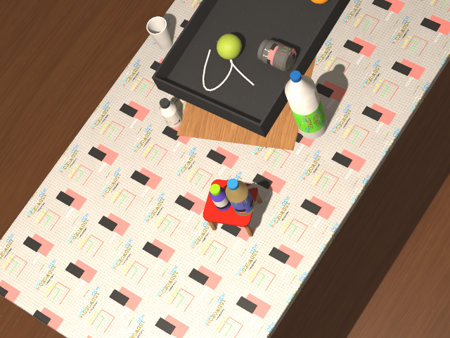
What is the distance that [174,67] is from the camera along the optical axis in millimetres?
3744

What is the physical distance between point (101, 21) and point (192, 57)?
40.15 inches

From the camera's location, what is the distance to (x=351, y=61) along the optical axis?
11.856 feet

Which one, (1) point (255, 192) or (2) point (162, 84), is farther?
(2) point (162, 84)

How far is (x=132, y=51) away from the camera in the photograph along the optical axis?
14.993ft

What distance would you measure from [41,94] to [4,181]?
1.236 ft

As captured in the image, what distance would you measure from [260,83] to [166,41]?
337mm

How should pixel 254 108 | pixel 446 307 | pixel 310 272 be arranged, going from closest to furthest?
pixel 310 272
pixel 254 108
pixel 446 307

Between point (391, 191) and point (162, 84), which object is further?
point (391, 191)

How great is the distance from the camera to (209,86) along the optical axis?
3.685 m

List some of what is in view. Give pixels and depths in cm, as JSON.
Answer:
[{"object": "jar", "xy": [276, 54], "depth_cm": 359.5}, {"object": "cup", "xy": [159, 32], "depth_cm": 368.3}]

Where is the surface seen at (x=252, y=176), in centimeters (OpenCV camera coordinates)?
(8.3, 2.2, 352.5)

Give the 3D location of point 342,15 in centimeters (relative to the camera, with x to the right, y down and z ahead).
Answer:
(36.5, -47.7, 369.0)

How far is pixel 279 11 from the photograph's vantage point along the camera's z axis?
3745mm

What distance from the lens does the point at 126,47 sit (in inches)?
180.47

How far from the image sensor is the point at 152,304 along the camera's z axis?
134.76 inches

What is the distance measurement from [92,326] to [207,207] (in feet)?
1.582

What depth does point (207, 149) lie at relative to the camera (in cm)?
359.7
